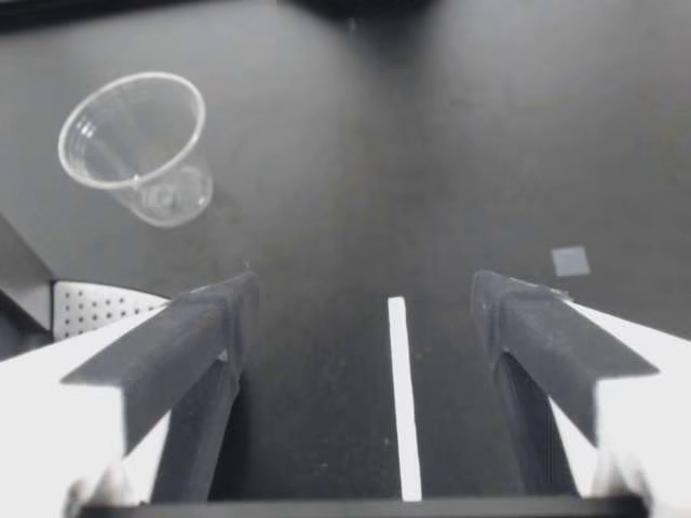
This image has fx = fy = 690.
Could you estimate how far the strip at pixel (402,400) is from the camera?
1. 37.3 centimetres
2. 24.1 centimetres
1.

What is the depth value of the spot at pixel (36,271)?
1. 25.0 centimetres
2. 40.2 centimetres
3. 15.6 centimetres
2.

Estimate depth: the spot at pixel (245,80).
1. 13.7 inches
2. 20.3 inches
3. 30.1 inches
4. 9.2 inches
2.

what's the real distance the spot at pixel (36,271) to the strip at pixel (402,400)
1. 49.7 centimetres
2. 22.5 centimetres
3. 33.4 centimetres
2.

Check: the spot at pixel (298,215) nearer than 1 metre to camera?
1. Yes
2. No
1.

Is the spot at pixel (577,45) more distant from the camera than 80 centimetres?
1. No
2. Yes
1.

